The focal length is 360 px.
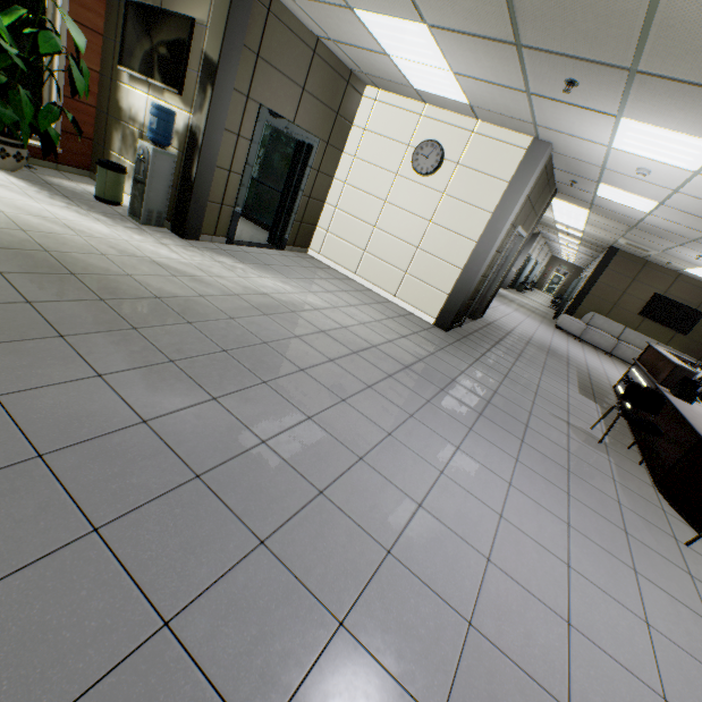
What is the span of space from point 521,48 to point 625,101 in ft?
3.77

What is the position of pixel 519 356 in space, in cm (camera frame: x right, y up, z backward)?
(343, -12, -741)

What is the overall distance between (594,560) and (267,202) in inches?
327

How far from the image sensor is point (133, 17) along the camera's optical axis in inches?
199

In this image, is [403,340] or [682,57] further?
[403,340]

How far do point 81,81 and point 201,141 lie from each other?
72.7 inches

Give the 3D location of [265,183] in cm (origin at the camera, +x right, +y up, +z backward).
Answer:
(-192, 377, -819)

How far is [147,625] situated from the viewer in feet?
4.26

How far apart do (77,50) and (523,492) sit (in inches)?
290

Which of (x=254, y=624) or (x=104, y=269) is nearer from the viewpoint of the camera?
(x=254, y=624)

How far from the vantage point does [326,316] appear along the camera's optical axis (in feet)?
16.1

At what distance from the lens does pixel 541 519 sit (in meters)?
2.82

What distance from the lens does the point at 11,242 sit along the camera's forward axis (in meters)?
3.33

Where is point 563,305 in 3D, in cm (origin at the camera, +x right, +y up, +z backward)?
(915, 195, -1579)

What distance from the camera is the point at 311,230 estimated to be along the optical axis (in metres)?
7.76

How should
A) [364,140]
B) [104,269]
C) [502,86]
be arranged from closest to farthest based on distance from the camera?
[104,269], [502,86], [364,140]

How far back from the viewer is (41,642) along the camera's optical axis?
3.78 feet

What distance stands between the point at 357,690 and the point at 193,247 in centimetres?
531

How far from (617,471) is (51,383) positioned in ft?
17.8

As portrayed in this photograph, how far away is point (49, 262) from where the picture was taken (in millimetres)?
3273

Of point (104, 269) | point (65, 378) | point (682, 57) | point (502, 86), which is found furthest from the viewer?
point (502, 86)

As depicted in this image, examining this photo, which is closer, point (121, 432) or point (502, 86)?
point (121, 432)

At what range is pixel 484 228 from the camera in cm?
616
